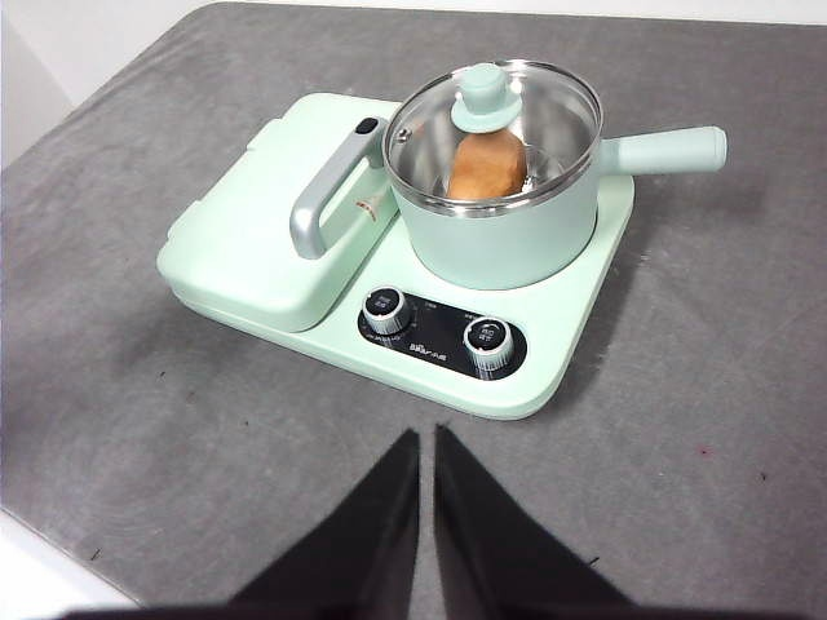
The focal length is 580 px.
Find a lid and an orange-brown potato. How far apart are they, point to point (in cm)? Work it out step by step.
Lid: at (547, 106), depth ≈ 43.3 cm
Orange-brown potato: at (489, 160), depth ≈ 40.8 cm
Gap in the image plane ≈ 6.5 cm
Depth gap = 43.3 − 40.8 = 2.5 cm
Distance = √(gap in the image plane² + depth gap²) = √(6.5² + 2.5²) = 7.0 cm
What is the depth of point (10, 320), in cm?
61.8
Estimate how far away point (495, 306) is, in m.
0.432
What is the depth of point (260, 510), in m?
0.433
